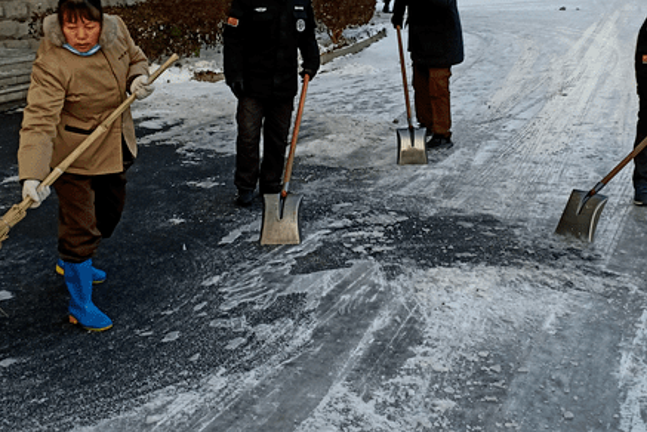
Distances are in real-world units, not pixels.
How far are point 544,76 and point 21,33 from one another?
7.29m

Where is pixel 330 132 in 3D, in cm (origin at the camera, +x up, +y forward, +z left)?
(79, 824, -7)

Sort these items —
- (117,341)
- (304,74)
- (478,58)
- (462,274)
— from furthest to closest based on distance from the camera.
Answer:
1. (478,58)
2. (304,74)
3. (462,274)
4. (117,341)

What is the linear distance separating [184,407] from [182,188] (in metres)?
3.19

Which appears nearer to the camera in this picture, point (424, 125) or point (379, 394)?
point (379, 394)

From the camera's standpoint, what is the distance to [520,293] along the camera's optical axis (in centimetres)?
439

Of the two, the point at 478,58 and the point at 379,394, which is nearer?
the point at 379,394

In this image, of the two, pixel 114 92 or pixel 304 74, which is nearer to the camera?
pixel 114 92

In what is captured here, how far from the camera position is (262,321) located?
4086 mm

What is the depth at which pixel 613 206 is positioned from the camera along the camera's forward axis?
19.3ft

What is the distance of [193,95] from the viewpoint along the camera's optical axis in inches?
399

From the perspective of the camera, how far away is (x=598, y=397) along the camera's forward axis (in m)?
3.40

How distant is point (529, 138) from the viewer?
792 cm

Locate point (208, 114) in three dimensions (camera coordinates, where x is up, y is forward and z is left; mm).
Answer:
(1049, 9067, 1191)

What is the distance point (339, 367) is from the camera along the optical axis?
365 cm

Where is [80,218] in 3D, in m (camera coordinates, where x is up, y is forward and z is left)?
(-0.01, 3.92, 1.07)

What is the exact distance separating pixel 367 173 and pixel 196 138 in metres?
1.99

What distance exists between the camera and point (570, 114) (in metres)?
9.00

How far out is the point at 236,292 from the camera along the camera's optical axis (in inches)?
175

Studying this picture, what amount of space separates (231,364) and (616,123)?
235 inches

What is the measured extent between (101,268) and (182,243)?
0.57m

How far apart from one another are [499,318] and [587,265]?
3.12 ft

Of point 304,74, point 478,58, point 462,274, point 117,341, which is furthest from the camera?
point 478,58
